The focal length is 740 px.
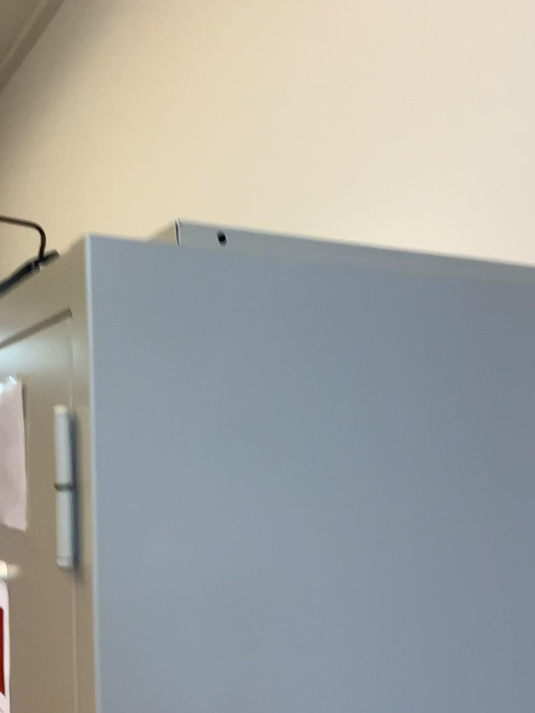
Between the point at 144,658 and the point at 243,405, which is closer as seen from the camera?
the point at 144,658

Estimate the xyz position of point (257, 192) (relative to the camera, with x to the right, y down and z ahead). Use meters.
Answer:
(-0.02, -0.27, 1.23)

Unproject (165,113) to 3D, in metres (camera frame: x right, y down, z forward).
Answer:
(-0.21, -0.50, 1.51)

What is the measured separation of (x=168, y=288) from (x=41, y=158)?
6.36 feet

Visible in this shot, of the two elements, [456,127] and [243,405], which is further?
[456,127]

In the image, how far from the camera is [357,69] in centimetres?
102

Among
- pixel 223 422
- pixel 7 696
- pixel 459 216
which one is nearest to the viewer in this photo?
pixel 223 422

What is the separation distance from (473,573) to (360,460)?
0.45 feet

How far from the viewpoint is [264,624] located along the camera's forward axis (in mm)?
452

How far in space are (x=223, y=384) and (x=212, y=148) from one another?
978mm

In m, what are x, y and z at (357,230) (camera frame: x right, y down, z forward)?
(0.12, -0.17, 1.01)

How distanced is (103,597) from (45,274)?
212mm

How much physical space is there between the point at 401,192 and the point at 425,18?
213 millimetres

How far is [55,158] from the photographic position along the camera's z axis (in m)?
2.09

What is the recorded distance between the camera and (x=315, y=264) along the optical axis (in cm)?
51

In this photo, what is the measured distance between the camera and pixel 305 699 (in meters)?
0.46

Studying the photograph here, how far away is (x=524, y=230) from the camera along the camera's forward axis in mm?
802

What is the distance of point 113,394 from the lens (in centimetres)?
42

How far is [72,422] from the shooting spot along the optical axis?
0.46m

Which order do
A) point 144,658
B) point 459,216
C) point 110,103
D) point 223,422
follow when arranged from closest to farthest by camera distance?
point 144,658 < point 223,422 < point 459,216 < point 110,103

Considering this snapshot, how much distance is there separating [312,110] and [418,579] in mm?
780

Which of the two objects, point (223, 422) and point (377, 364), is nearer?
point (223, 422)

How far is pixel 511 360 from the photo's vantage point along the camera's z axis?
615 mm
